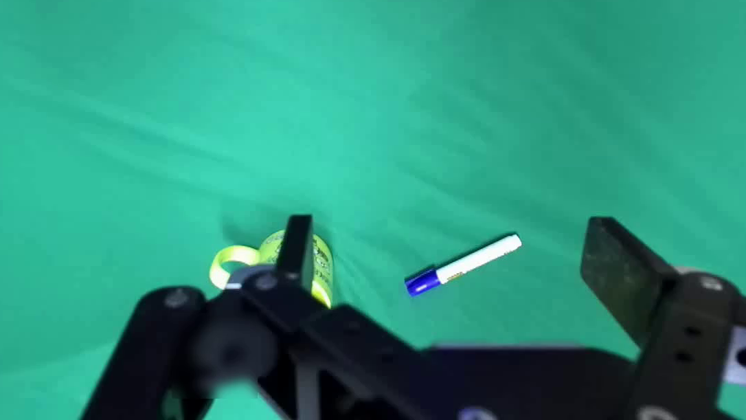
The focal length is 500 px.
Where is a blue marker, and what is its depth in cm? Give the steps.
Position in the image: (435, 276)
Edge pixels: (406, 287), (520, 240)
Size in pixels = √((520 − 406)² + (287 − 240)²) = 123 px
Physical size ≈ 13.3 cm
Distance = focal length × physical size ÷ size in pixels = 500 × 13.3 ÷ 123 = 54.1 cm
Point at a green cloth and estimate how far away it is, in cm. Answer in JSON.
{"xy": [191, 82], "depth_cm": 49.3}
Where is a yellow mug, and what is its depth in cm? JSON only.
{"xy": [233, 253], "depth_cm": 51.8}
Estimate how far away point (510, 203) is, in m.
0.537
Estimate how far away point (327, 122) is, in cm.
50.7
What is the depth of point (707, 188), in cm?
53.6
